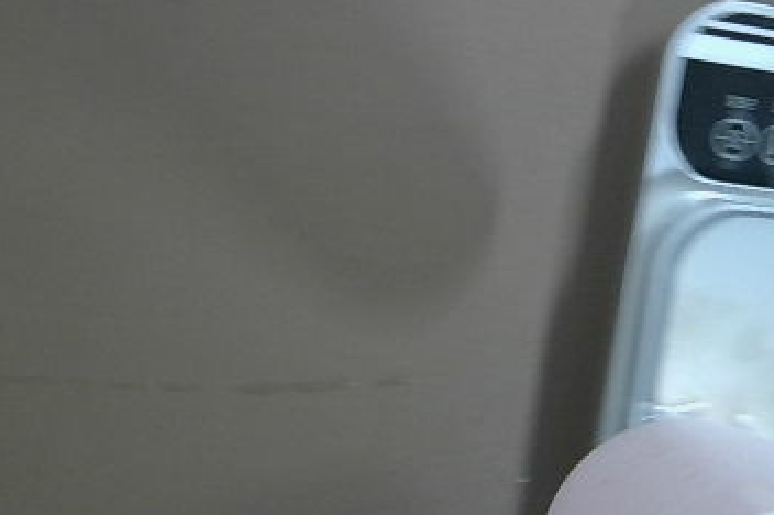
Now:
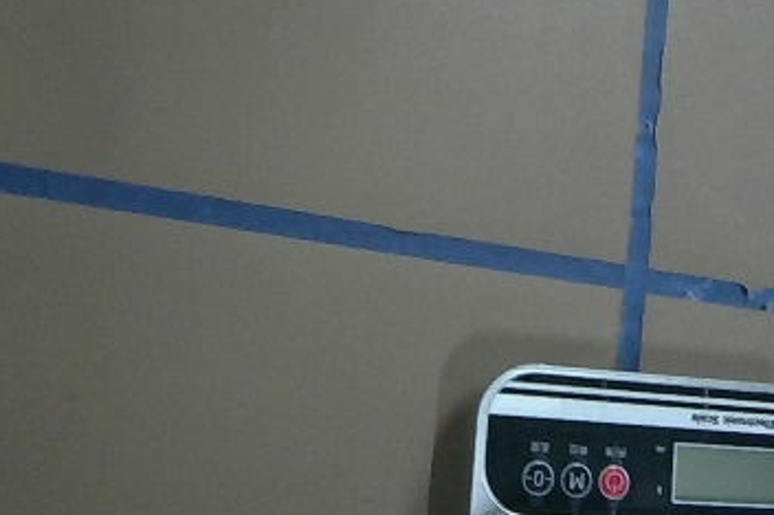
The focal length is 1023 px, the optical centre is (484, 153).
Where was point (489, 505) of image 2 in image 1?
[670, 164]
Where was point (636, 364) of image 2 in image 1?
out of view
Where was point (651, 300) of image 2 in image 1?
out of view
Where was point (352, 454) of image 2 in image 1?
[512, 95]
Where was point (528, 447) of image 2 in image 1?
[725, 102]
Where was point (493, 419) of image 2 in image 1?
[685, 63]
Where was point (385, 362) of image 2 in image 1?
out of view
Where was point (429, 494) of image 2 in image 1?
[599, 150]
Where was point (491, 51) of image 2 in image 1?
out of view
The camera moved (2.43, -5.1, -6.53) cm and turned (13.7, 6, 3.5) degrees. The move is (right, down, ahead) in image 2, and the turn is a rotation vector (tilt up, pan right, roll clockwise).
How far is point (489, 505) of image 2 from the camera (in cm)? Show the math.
Match in image 1: (670, 164)
Lens distortion: small
With the camera's turn undone = (670, 164) rotated by (-13.7, -6, -3.5) degrees = (572, 404)
Parallax in y = 404 − 505 = -101 px
Pixels from centre = 404 − 153 = 251 px
Depth = (focal length × move down − pixels from centre × move ahead) / parallax = (1023 × (-5.1) − 251 × (-6.53)) / (-101) = (-5217.3 − (-1639.03)) / (-101) = -3578.27 / (-101) = 35.4 cm
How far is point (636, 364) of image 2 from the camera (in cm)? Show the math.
Match in image 1: out of view, so can't triangulate
Depth by eye ≈ 40.2 cm
